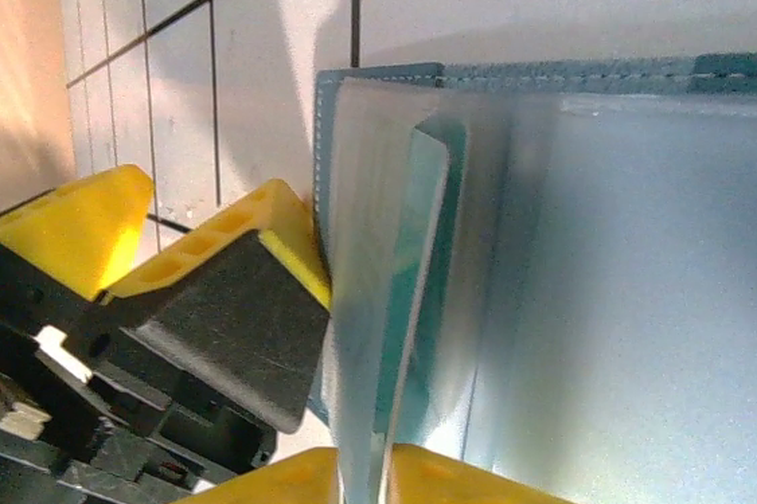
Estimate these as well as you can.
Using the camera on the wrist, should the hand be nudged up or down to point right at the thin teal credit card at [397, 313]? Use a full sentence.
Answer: As shown by the wrist cam, the gripper reaches the thin teal credit card at [397, 313] in aim by moving up.
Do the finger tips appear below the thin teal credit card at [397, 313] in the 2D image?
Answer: Yes.
